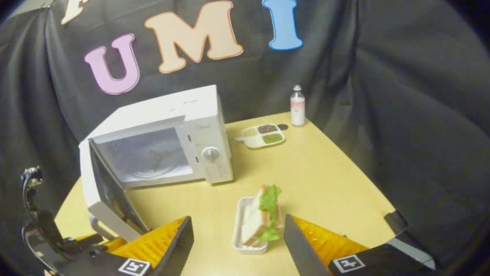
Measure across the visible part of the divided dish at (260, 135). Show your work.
Actual size ≈ 18.0 cm
Opposite edges: (239, 140), (282, 132)
Size in pixels = √((282 − 239)² + (140 − 132)²) = 44 px
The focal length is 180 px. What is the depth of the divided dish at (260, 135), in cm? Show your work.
Distance = focal length × actual size ÷ size in pixels = 180 × 18.0 ÷ 44 = 73.6 cm
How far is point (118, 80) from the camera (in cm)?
67.7
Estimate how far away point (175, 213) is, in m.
0.470
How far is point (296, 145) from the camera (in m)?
0.654
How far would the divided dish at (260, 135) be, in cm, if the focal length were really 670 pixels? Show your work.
Distance = focal length × actual size ÷ size in pixels = 670 × 18.0 ÷ 44 = 274.1 cm
